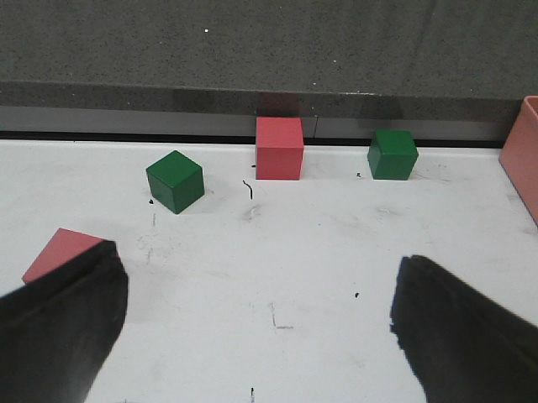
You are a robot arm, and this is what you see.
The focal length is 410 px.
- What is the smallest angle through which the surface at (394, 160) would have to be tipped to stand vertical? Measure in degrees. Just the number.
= 2
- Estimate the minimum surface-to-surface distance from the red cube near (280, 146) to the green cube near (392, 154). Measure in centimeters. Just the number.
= 9.7
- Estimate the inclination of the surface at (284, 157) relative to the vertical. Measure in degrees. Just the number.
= 1
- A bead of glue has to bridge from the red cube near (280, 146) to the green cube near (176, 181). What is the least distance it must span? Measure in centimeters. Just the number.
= 7.1
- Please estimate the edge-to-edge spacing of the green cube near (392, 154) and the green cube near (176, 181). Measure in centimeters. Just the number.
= 22.4
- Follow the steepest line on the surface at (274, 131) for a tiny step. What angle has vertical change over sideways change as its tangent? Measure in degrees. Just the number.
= 1
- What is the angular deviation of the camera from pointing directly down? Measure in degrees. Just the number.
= 40
